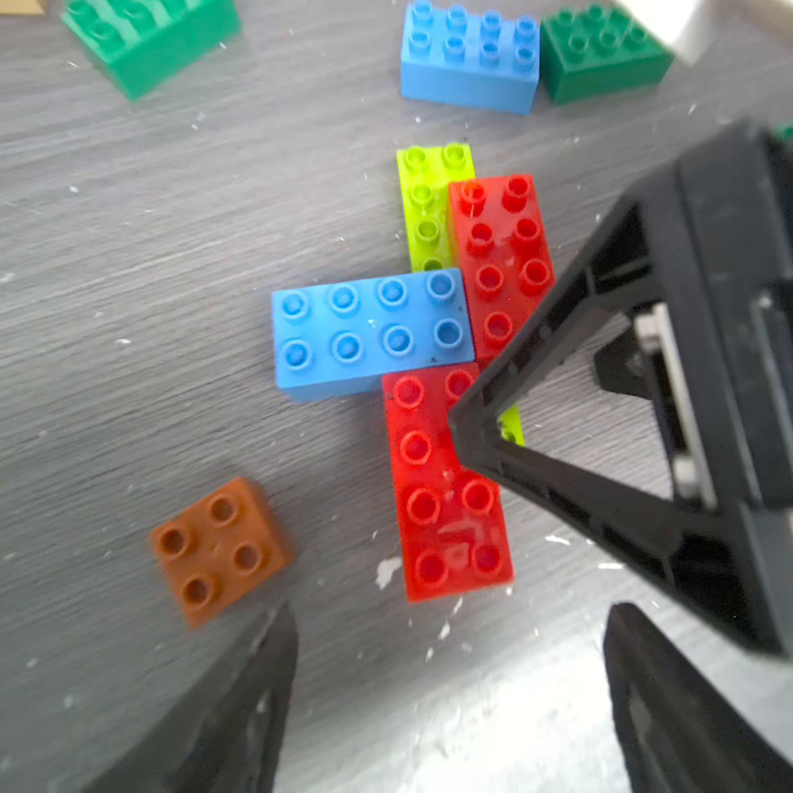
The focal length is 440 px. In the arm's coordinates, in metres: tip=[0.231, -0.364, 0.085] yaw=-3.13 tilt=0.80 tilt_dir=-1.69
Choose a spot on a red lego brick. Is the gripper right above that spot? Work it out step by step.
Red lego brick: pixel (453, 535)
Going straight down, the gripper lands at: (426, 606)
Error right in the picture ≈ 0.008 m
Error up in the picture ≈ 0.019 m
Picture right, in the arm's axes = (cos(yaw), sin(yaw)) = (cos(-3.13), sin(-3.13)) = (-1.000, -0.012)
Picture up, in the arm's axes = (-sin(yaw), cos(yaw)) = (0.012, -1.000)
Move = error right × picture right + error up × picture up = 0.008 × (-1.000, -0.012) + 0.019 × (0.012, -1.000) = (-0.008, -0.019) m
Target = tip + move = (0.231, -0.364) + (-0.008, -0.019) = (0.223, -0.383) m
Distance to move = √((-0.008)² + (-0.019)²) = 0.021 m
Lined up (within 0.02 m)? 0.021 ≥ 0.02, so no
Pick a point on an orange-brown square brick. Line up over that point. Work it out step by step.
Orange-brown square brick: pixel (220, 549)
Going straight down, the gripper lands at: (426, 606)
Error right in the picture ≈ -0.064 m
Error up in the picture ≈ 0.015 m
Picture right, in the arm's axes = (cos(yaw), sin(yaw)) = (cos(-3.13), sin(-3.13)) = (-1.000, -0.012)
Picture up, in the arm's axes = (-sin(yaw), cos(yaw)) = (0.012, -1.000)
Move = error right × picture right + error up × picture up = -0.064 × (-1.000, -0.012) + 0.015 × (0.012, -1.000) = (0.064, -0.014) m
Target = tip + move = (0.231, -0.364) + (0.064, -0.014) = (0.295, -0.378) m
Distance to move = √(0.064² + (-0.014)²) = 0.066 m
Already lined up (within 0.02 m)? 0.066 ≥ 0.02, so no
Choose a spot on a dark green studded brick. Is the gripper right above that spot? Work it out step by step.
Dark green studded brick: pixel (599, 55)
Going straight down, the gripper lands at: (426, 606)
Error right in the picture ≈ 0.084 m
Error up in the picture ≈ 0.225 m
Picture right, in the arm's axes = (cos(yaw), sin(yaw)) = (cos(-3.13), sin(-3.13)) = (-1.000, -0.012)
Picture up, in the arm's axes = (-sin(yaw), cos(yaw)) = (0.012, -1.000)
Move = error right × picture right + error up × picture up = 0.084 × (-1.000, -0.012) + 0.225 × (0.012, -1.000) = (-0.081, -0.226) m
Target = tip + move = (0.231, -0.364) + (-0.081, -0.226) = (0.150, -0.590) m
Distance to move = √((-0.081)² + (-0.226)²) = 0.240 m
Lined up (within 0.02 m)? 0.240 ≥ 0.02, so no
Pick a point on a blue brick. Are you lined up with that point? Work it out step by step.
Blue brick: pixel (471, 57)
Going straight down, the gripper lands at: (426, 606)
Error right in the picture ≈ 0.020 m
Error up in the picture ≈ 0.214 m
Picture right, in the arm's axes = (cos(yaw), sin(yaw)) = (cos(-3.13), sin(-3.13)) = (-1.000, -0.012)
Picture up, in the arm's axes = (-sin(yaw), cos(yaw)) = (0.012, -1.000)
Move = error right × picture right + error up × picture up = 0.020 × (-1.000, -0.012) + 0.214 × (0.012, -1.000) = (-0.017, -0.214) m
Target = tip + move = (0.231, -0.364) + (-0.017, -0.214) = (0.214, -0.578) m
Distance to move = √((-0.017)² + (-0.214)²) = 0.215 m
Lined up (within 0.02 m)? 0.215 ≥ 0.02, so no
